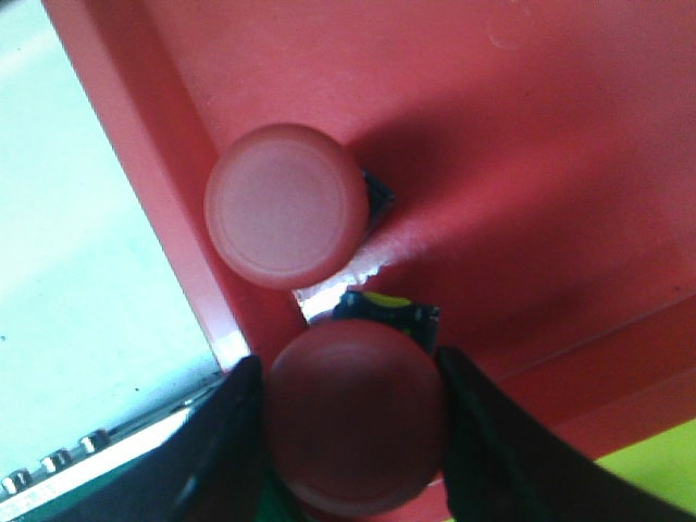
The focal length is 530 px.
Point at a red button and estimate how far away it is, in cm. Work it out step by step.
Location: (286, 196)
Edge pixels: (287, 124), (287, 288)
Span in the image = 288 − 124 = 164 px
Actual span ≈ 3.8 cm
Distance = focal length × actual span / span in the image = 530 × 3.8 / 164 = 12.3 cm
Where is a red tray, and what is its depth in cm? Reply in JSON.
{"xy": [527, 127], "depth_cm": 18.8}
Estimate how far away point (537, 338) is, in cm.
18.9
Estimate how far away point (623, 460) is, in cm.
18.8
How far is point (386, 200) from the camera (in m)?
0.173
